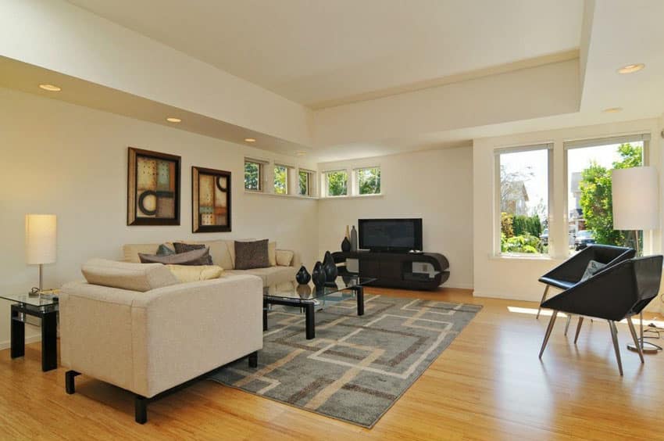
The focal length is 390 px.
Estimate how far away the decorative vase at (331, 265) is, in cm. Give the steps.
Opposite edges: (327, 250), (333, 284)
Physical size: about 36.9 cm
Size in the image = sqrt((333 - 327)^2 + (284 - 250)^2) = 35 px
Distance = focal length * physical size / size in the image = 390 * 36.9 / 35 = 411.2 cm
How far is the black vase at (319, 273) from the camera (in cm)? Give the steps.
Opposite edges: (315, 262), (320, 288)
Physical size: about 28.0 cm
Size in the image = sqrt((320 - 315)^2 + (288 - 262)^2) = 26 px
Distance = focal length * physical size / size in the image = 390 * 28.0 / 26 = 420.0 cm
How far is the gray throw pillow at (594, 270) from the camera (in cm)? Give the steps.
Opposite edges: (579, 281), (606, 264)
Physical size: about 28.9 cm
Size in the image = sqrt((606 - 579)^2 + (281 - 264)^2) = 32 px
Distance = focal length * physical size / size in the image = 390 * 28.9 / 32 = 352.2 cm
